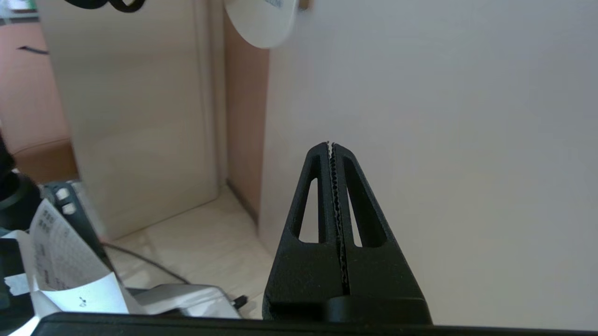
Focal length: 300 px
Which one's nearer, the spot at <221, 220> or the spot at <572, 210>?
the spot at <572, 210>
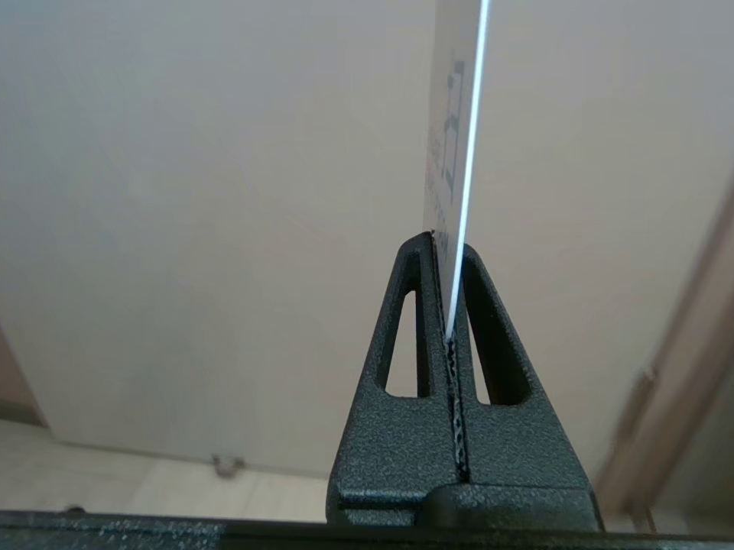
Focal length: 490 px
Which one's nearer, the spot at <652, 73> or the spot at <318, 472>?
the spot at <652, 73>
